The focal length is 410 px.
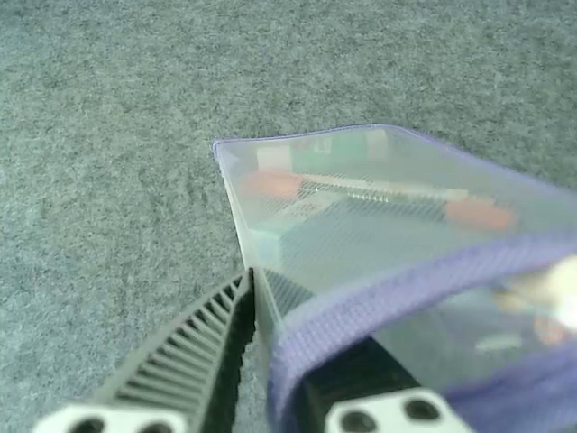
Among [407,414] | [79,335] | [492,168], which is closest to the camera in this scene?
[407,414]

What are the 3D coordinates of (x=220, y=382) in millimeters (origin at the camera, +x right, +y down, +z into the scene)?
(-14, 35, 88)

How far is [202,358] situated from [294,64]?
0.856ft

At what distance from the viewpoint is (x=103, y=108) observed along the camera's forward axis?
29.7cm

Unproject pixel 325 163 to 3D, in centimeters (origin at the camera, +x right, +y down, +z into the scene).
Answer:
(2.4, -3.3, 25.0)

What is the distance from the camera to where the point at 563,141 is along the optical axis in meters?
0.282

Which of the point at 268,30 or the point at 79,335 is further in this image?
the point at 268,30

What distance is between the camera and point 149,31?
317 millimetres

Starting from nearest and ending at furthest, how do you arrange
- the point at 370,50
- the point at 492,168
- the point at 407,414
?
the point at 407,414, the point at 492,168, the point at 370,50

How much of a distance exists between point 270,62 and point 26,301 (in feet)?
0.763

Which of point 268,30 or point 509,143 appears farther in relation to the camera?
point 268,30

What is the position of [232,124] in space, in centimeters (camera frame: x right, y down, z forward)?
(-3.9, -6.7, 29.2)

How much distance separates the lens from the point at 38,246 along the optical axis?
26.7 cm

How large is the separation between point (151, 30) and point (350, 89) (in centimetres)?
16.1

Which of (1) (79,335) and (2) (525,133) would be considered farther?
(2) (525,133)

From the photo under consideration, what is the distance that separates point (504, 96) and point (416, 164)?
0.103m

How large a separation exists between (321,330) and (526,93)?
0.285m

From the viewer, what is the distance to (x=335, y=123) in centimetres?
29.0

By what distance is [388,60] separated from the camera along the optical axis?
0.999ft

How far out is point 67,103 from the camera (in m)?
0.300

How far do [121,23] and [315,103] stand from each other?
167 mm

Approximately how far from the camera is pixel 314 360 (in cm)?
8.8

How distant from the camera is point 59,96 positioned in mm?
302
